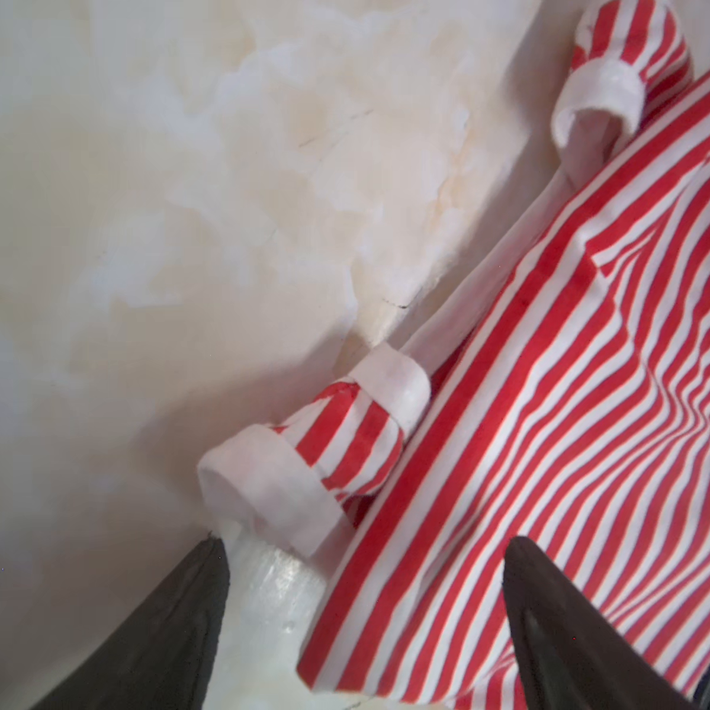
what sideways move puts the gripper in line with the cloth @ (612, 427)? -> 8.8 cm to the right
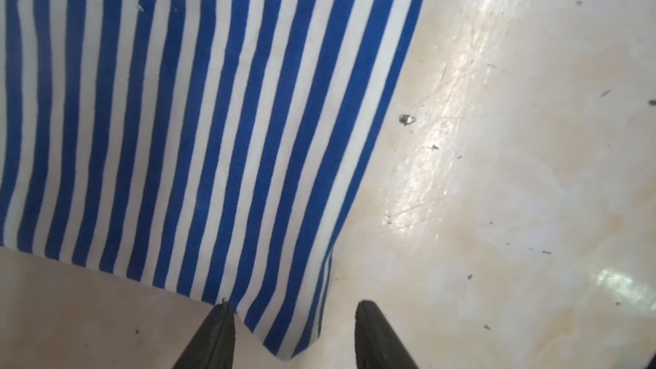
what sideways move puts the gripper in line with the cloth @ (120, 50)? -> 5.2 cm to the left
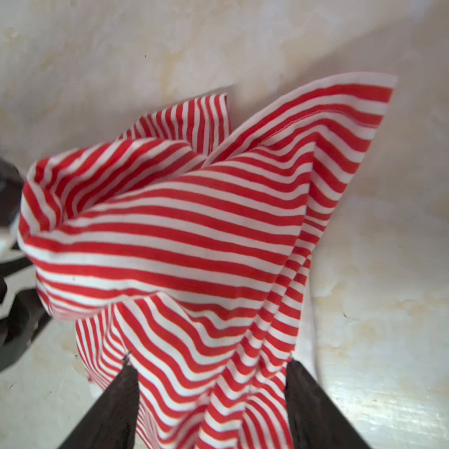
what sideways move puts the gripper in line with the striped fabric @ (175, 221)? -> 1.5 cm to the left
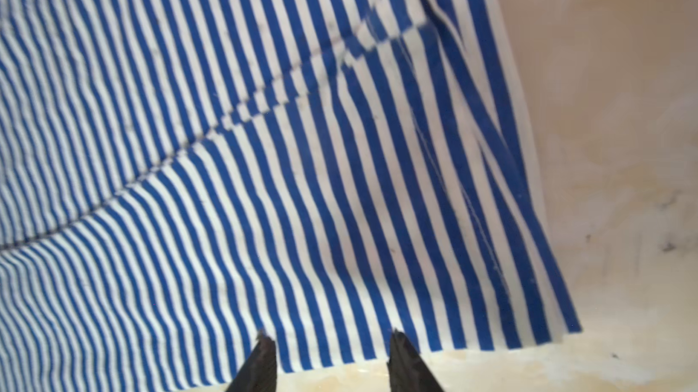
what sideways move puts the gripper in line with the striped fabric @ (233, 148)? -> 4.3 cm to the left
